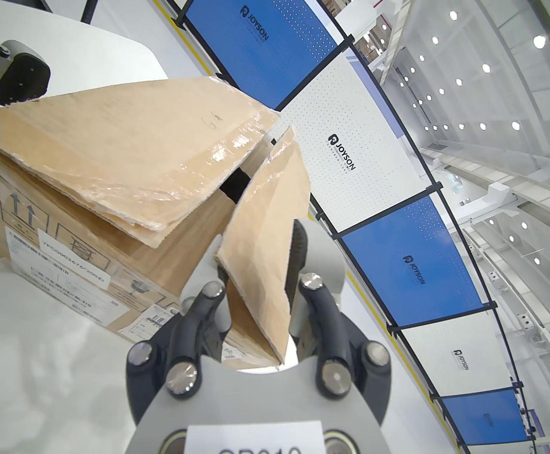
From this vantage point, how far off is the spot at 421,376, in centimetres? 254.7
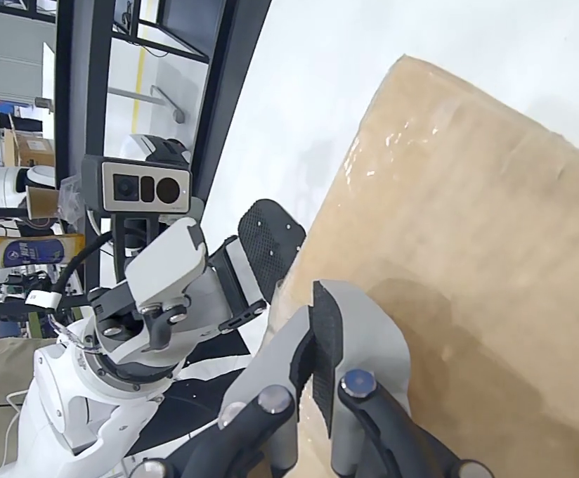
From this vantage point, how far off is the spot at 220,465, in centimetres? 6.4
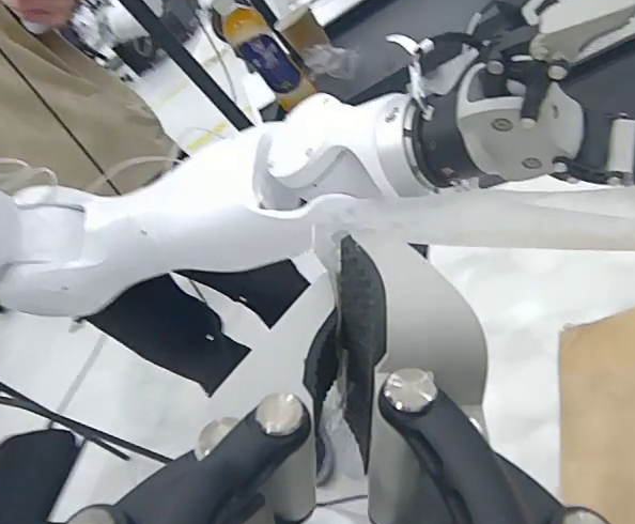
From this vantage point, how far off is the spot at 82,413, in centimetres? 190.6
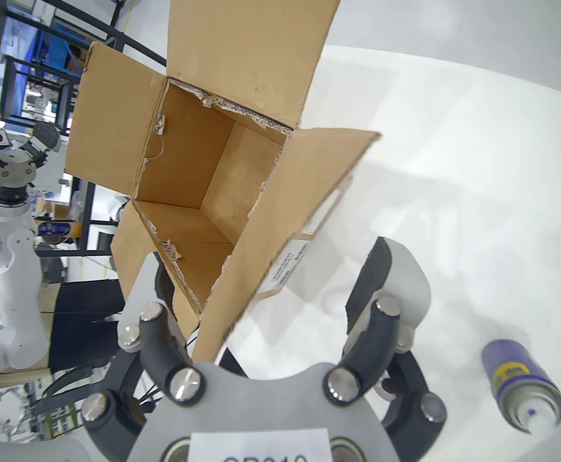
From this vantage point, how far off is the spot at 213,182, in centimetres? 50.4
